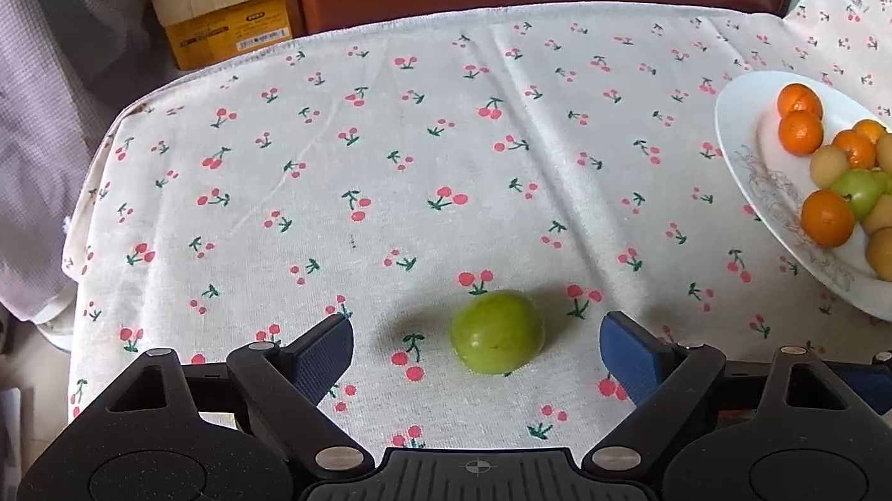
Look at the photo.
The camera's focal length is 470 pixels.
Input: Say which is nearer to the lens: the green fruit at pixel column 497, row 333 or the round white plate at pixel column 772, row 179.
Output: Closer: the green fruit
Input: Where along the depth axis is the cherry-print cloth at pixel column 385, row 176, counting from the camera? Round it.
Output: Estimated at 22 cm.
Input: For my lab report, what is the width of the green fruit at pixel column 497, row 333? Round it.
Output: I'd estimate 3 cm.
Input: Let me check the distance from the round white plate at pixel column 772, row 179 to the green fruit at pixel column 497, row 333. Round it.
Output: My estimate is 18 cm.
